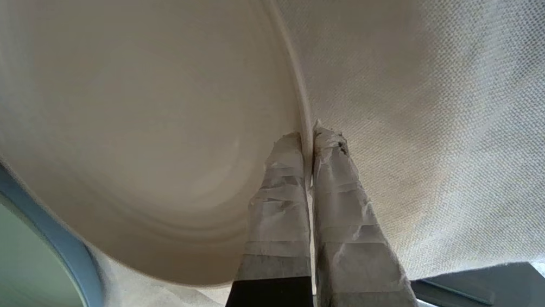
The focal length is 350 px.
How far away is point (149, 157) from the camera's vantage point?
207mm

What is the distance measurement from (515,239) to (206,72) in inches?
6.98

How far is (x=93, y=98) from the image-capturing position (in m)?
0.203

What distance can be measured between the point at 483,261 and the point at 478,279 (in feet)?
1.108

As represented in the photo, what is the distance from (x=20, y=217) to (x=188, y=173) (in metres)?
0.143

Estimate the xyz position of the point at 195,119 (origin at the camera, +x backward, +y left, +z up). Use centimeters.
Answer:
(-18.7, 4.1, 1.8)

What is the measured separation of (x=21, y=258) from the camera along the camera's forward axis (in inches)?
12.61

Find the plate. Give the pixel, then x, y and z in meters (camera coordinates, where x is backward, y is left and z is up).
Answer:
[136, 98], at (-0.197, 0.076, 0.031)

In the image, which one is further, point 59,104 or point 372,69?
point 59,104

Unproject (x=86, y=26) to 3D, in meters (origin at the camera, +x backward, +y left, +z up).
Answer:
(-0.184, 0.097, 0.066)

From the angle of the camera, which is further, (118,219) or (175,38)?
(118,219)

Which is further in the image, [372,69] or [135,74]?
[135,74]

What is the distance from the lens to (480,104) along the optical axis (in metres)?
0.152

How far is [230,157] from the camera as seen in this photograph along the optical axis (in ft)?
0.605

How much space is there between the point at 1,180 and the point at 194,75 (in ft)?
0.608

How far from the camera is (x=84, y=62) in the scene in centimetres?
19.4

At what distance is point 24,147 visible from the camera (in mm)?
205

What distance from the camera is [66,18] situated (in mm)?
182
